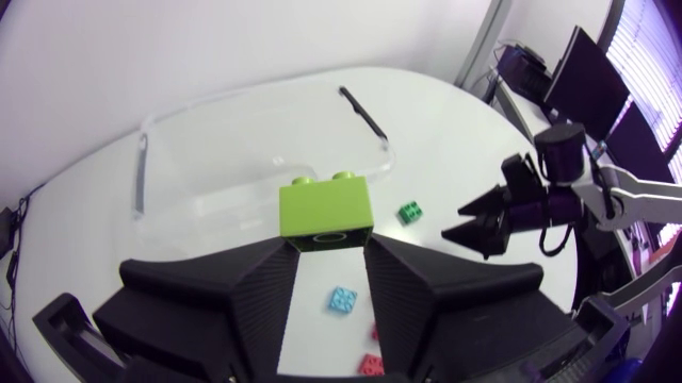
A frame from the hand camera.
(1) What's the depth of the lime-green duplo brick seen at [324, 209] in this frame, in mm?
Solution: 92 mm.
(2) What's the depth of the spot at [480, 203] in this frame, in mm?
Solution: 320 mm.
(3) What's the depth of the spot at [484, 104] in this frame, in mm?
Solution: 757 mm.
